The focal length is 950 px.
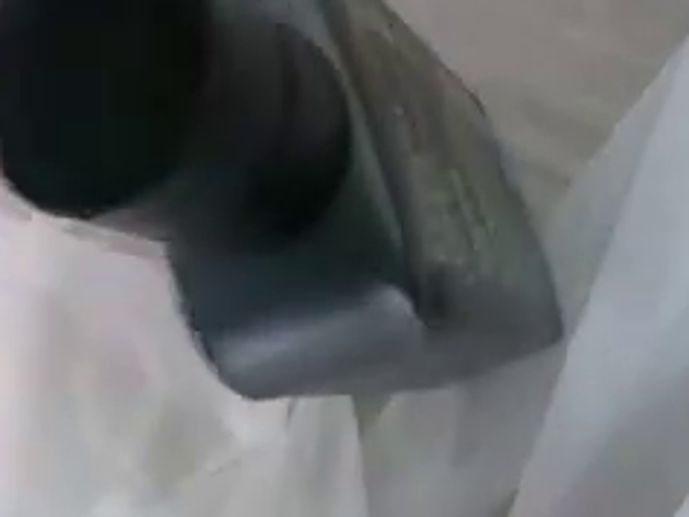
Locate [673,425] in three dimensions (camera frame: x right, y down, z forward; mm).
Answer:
(56, 29, 168)

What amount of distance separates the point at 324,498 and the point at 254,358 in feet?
0.318

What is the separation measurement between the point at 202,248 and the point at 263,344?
16 mm

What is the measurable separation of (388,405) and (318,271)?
0.099 metres

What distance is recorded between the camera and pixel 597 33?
0.660ft

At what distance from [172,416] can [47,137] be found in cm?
14.2

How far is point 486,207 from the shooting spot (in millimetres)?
159

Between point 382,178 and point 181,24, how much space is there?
0.117 feet

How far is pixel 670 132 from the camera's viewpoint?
19.0 cm

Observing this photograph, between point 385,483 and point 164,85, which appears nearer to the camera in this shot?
point 164,85

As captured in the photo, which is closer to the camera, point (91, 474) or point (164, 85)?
point (164, 85)

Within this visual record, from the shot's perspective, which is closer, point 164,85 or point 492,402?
point 164,85

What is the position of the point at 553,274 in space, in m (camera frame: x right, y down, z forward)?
(0.042, 0.003, 0.196)

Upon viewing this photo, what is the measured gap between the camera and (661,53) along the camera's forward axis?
193 mm

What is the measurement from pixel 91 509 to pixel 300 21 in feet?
0.483

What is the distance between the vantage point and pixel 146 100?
0.301ft

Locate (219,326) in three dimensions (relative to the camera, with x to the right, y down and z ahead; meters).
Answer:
(-0.016, 0.009, 0.123)

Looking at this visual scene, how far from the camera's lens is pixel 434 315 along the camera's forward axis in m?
0.122

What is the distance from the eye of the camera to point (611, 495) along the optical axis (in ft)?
0.560

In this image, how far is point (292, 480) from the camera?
21.5cm

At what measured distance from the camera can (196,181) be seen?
0.312 feet
